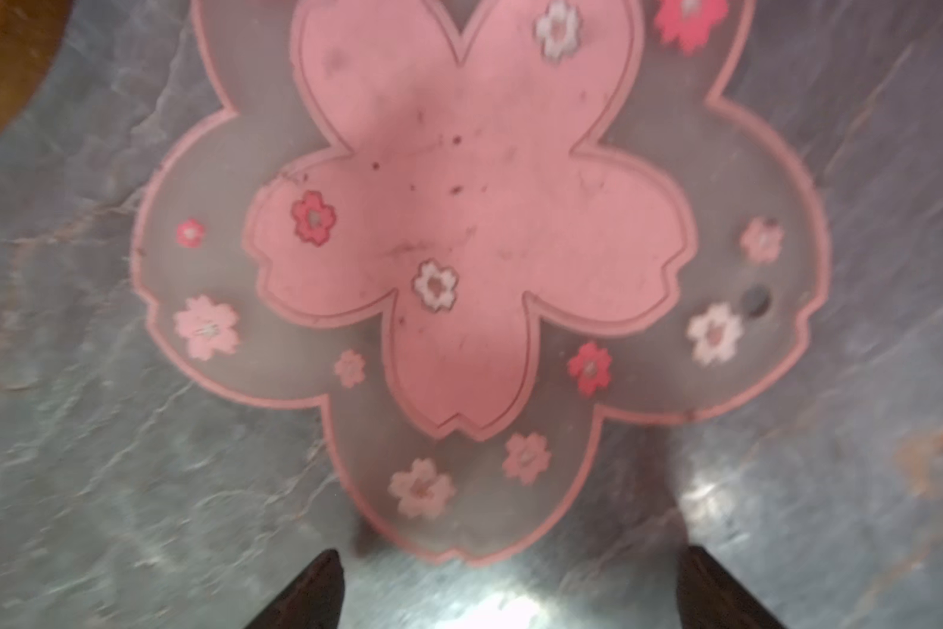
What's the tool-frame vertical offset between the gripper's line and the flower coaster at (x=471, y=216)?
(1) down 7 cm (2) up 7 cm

(2) up 7 cm

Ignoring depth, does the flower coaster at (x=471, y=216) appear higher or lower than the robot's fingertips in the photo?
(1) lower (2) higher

(2) higher

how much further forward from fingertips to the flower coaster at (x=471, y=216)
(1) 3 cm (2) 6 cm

(1) 3 cm

